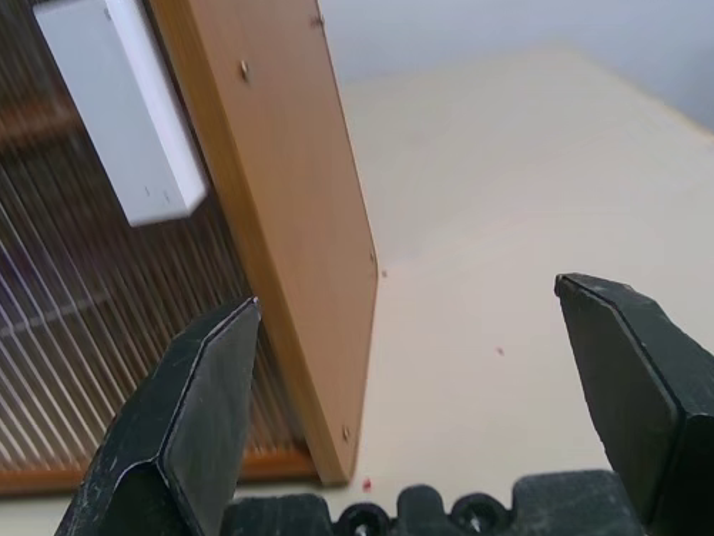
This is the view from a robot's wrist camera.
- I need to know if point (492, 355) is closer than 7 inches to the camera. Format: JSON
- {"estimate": false}
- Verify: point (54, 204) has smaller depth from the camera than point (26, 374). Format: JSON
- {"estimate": true}
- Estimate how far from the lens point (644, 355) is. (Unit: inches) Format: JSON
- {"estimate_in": 3.0}
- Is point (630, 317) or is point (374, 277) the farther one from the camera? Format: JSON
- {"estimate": "point (374, 277)"}
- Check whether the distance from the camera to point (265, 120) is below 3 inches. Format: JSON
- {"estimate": false}
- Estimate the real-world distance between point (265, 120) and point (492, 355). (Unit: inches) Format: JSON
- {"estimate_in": 5.5}
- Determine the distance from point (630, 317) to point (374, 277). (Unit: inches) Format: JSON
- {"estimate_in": 9.1}
